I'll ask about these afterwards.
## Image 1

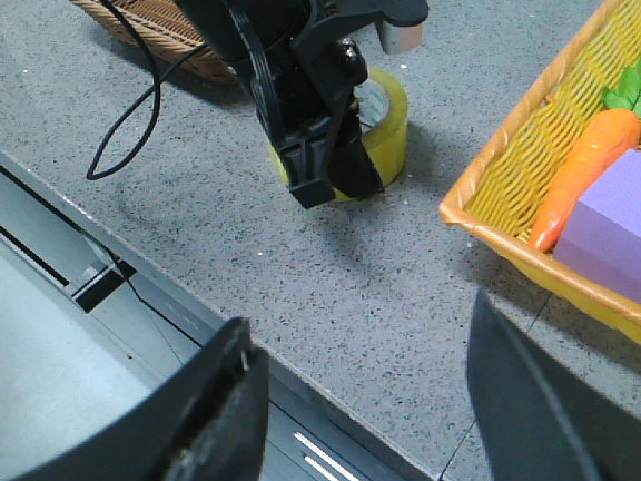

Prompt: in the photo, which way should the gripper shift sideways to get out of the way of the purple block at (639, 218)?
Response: Left

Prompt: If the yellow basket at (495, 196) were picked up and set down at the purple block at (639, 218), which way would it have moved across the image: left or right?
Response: Right

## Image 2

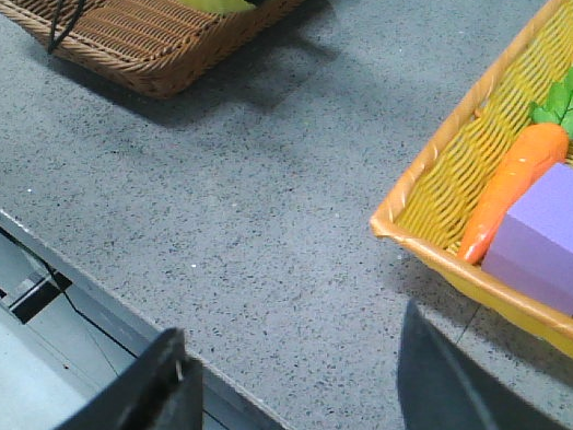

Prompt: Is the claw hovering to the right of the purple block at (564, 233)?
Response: No

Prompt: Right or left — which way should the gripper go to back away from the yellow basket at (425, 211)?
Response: Left

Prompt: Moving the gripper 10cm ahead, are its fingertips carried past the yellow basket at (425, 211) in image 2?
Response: No

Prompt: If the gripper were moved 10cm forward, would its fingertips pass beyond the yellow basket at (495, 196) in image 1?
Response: No

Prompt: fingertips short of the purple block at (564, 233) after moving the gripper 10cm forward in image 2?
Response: Yes

